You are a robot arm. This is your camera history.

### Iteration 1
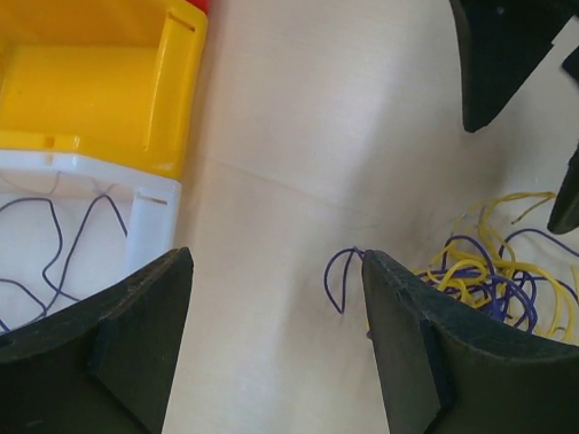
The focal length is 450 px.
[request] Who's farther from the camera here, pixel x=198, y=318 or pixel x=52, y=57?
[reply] Pixel x=52, y=57

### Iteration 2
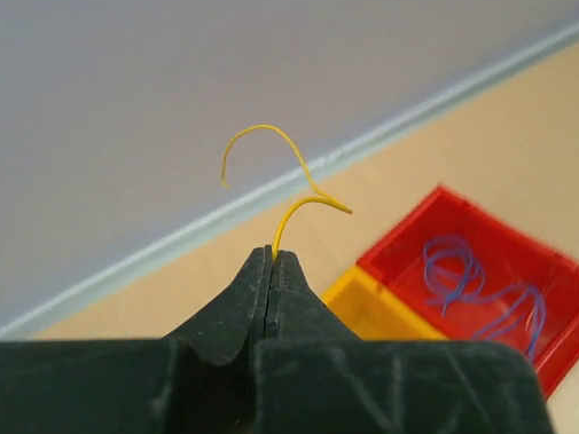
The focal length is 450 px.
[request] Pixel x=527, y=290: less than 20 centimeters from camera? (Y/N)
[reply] N
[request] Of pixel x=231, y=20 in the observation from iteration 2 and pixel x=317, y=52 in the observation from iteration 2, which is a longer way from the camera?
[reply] Pixel x=317, y=52 in the observation from iteration 2
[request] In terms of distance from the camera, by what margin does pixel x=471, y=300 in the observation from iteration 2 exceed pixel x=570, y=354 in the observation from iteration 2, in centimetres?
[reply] 7.3 centimeters
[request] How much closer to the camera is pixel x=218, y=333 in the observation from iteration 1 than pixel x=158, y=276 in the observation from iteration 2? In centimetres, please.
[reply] 25.6 centimeters
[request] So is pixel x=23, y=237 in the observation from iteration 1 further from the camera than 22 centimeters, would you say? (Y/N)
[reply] Y
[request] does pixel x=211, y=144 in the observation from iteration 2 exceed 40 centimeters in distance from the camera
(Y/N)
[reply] Y
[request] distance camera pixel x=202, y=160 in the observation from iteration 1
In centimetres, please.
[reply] 32.0 centimeters
